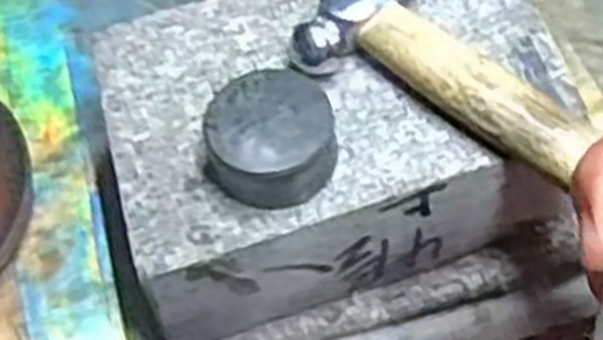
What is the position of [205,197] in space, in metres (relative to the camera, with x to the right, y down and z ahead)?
(-0.029, 0.009, 0.310)

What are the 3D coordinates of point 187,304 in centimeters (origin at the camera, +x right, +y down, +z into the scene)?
(-3.5, 4.2, 31.5)

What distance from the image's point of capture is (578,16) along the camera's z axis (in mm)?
409

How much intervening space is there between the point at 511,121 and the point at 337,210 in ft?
0.190

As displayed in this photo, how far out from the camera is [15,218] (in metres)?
0.378

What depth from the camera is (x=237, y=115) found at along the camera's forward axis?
0.982ft

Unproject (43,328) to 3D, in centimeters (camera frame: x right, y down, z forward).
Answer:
(-9.0, 5.6, 35.8)

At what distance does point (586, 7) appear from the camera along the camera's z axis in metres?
0.411

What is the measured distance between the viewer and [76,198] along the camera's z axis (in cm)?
38.5

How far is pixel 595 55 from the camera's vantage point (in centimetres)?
39.8

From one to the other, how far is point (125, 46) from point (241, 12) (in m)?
0.040

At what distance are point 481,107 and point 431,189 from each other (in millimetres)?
29

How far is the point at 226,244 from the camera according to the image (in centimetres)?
30.0

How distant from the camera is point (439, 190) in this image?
31.2 centimetres

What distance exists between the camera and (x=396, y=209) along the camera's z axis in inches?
12.27
